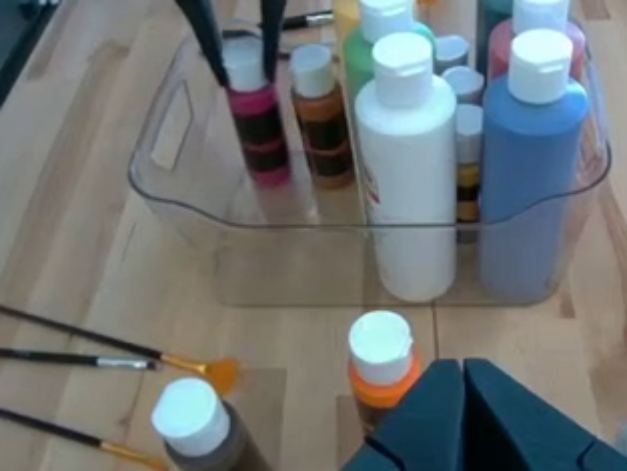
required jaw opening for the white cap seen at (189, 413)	31 mm
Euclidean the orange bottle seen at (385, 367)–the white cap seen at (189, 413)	82 mm
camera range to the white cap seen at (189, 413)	261 mm
